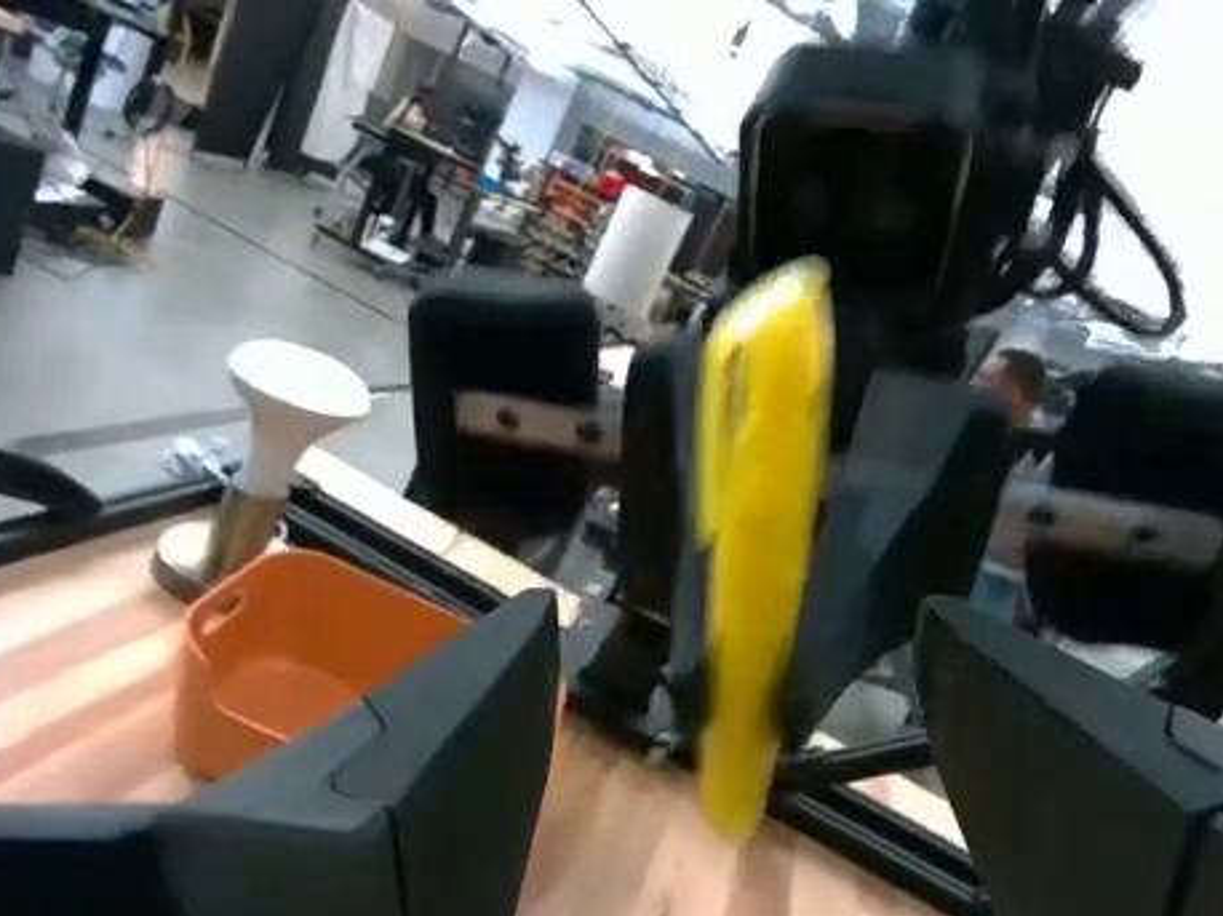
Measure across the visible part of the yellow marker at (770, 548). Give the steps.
True size: about 1.5 cm
Opposite edges: (701, 543), (810, 551)
Size in the image = sqrt((810 - 701)^2 + (551 - 543)^2) = 109 px
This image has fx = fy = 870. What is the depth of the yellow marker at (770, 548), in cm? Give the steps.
Depth = focal length * true size / size in the image = 870 * 1.5 / 109 = 12.0 cm
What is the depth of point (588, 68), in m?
4.85
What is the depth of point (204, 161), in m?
5.21
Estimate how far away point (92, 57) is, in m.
3.92
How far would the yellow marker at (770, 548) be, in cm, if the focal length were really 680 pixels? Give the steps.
Depth = focal length * true size / size in the image = 680 * 1.5 / 109 = 9.4 cm
